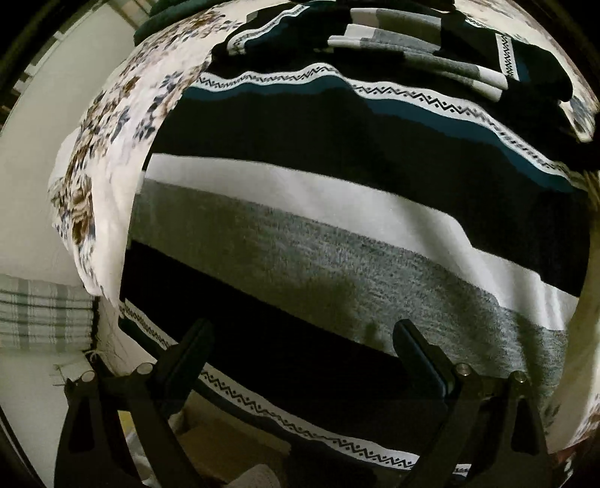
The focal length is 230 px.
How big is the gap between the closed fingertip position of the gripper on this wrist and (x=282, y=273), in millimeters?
29

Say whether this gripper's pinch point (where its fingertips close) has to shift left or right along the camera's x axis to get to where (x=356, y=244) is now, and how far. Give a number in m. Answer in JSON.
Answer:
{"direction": "right", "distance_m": 0.035}

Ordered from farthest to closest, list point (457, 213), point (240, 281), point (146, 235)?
point (146, 235) > point (240, 281) > point (457, 213)

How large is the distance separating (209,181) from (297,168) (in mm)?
79

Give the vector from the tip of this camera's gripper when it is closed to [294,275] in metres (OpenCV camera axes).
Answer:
(-0.002, -0.021, 0.014)

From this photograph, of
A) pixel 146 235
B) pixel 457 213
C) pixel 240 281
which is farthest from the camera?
pixel 146 235

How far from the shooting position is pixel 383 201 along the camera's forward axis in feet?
0.418

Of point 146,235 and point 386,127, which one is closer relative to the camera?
point 386,127

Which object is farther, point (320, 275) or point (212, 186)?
point (212, 186)

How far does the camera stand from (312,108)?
0.150 metres

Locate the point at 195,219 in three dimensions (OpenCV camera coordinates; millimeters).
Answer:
(-87, -29, 177)

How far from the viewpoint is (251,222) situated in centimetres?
15.8

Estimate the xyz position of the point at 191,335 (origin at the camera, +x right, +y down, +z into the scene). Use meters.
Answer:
(-0.047, 0.036, 0.089)

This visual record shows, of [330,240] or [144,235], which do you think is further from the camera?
[144,235]

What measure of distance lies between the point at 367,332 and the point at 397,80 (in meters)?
0.191

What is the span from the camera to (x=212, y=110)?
0.612 ft

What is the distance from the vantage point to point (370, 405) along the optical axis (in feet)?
0.389

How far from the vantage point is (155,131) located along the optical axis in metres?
0.224

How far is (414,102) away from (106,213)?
40.2 cm

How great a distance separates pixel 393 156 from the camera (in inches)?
4.97

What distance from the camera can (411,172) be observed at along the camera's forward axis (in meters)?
0.121

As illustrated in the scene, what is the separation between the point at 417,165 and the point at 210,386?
22.8 cm

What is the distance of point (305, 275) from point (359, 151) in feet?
0.291

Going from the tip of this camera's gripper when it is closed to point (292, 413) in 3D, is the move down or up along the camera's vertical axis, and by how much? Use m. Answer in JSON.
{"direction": "down", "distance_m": 0.080}

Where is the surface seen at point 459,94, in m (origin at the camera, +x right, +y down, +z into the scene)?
(0.127, -0.125, 0.110)

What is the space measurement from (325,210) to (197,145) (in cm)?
14.3

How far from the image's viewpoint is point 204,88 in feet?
0.648
